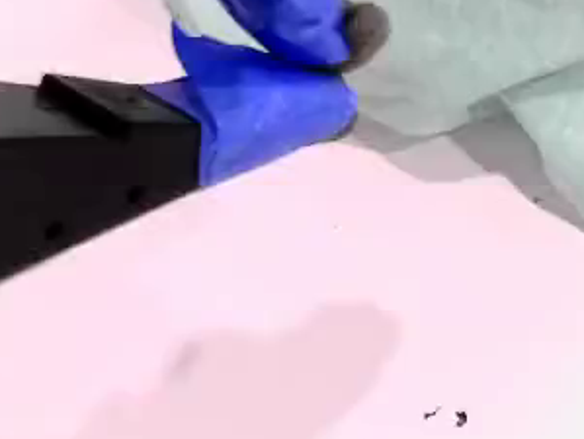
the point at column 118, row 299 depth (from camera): 0.235 meters
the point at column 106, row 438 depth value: 0.228 meters
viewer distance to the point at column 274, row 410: 0.212 meters
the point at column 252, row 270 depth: 0.223 meters
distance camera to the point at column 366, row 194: 0.215 meters
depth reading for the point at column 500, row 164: 0.203 meters
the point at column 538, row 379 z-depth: 0.189 meters
